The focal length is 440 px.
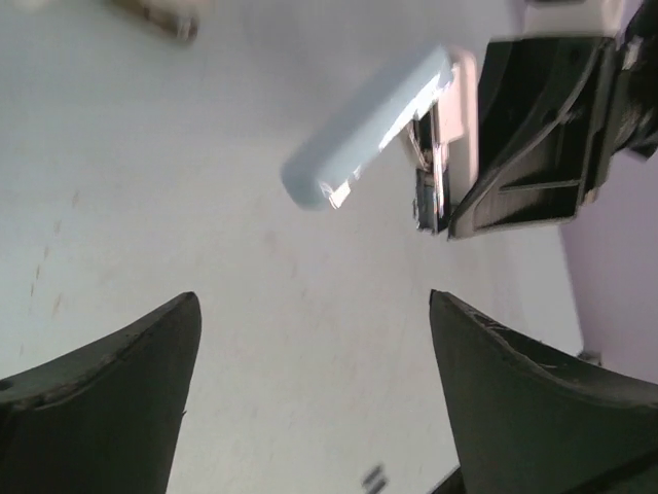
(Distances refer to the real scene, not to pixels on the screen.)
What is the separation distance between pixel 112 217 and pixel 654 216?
78.4 cm

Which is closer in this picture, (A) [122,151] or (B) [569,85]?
(B) [569,85]

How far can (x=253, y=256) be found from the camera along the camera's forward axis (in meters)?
0.331

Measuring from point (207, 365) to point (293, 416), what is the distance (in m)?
0.084

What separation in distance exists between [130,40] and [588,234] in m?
0.768

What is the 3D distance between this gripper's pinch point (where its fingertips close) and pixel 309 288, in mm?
215

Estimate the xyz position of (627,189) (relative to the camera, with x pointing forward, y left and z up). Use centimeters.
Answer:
(72.6, -48.6, 9.3)

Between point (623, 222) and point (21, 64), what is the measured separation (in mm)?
826

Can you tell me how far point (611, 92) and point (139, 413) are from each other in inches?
10.99

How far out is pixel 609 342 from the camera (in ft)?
2.560

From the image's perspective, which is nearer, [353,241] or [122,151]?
[122,151]

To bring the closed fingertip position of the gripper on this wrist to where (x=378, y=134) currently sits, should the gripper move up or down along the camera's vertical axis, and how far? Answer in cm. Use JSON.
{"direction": "up", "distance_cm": 6.9}

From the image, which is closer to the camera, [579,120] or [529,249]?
[579,120]

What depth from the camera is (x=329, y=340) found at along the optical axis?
1.211ft

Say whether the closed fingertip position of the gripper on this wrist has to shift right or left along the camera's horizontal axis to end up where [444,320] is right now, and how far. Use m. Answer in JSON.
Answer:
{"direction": "right", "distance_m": 0.040}

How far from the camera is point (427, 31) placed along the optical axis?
0.564m

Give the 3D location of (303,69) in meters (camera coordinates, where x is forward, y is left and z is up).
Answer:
(0.399, 0.023, 0.161)

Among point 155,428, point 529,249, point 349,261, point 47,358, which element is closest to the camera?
point 155,428

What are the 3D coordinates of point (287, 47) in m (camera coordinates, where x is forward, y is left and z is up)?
(0.389, 0.037, 0.176)

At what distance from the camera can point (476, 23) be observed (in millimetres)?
668

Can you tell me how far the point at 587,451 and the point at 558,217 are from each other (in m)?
0.230

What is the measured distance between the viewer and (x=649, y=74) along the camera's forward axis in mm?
274

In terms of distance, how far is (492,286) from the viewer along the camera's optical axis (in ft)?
1.882

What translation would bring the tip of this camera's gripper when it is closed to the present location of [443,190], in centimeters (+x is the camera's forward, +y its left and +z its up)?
(10.0, -6.9, 5.0)

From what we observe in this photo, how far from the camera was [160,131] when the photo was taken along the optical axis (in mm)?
296

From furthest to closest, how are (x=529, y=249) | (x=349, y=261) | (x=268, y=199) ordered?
1. (x=529, y=249)
2. (x=349, y=261)
3. (x=268, y=199)

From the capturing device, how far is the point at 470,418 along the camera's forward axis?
0.111 m
